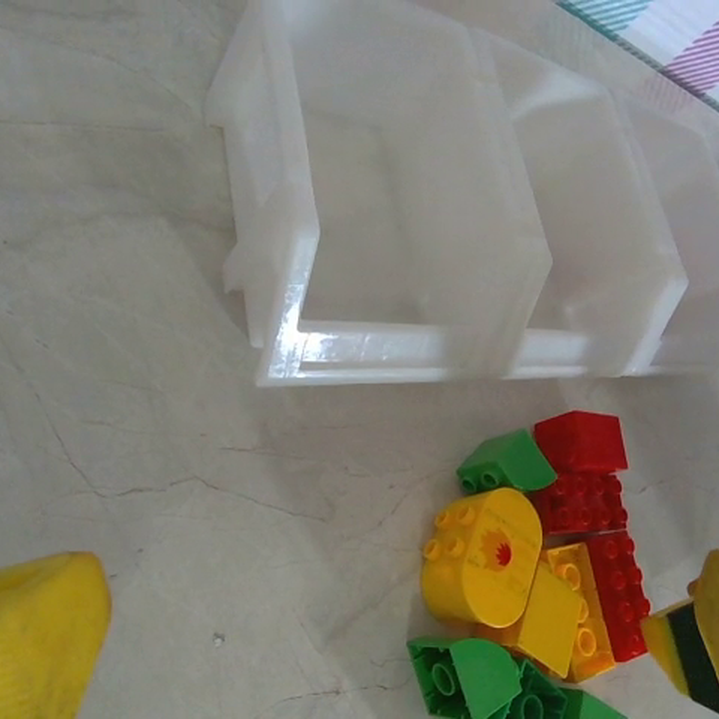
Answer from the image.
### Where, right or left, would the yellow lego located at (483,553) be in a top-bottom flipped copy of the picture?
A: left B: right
B

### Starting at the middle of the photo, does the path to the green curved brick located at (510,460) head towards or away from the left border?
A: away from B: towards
A

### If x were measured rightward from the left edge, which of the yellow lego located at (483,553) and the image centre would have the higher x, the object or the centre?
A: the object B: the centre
A

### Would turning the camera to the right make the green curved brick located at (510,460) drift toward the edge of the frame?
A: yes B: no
B

